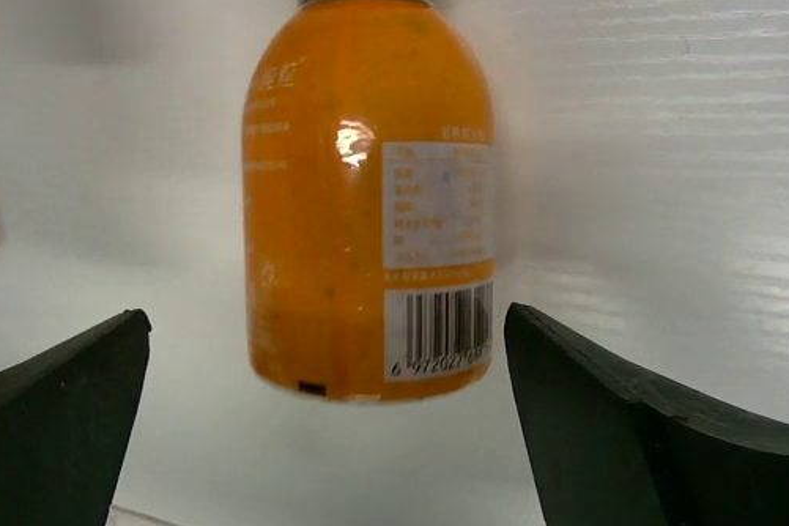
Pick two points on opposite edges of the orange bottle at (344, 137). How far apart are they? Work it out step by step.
Real size ~ 5.9 cm
Opposite edges: (243, 137), (492, 137)
Apparent size = 492 - 243 = 249 px
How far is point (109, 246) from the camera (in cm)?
25.2
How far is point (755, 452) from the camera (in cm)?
6.3
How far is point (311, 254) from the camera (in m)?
0.134
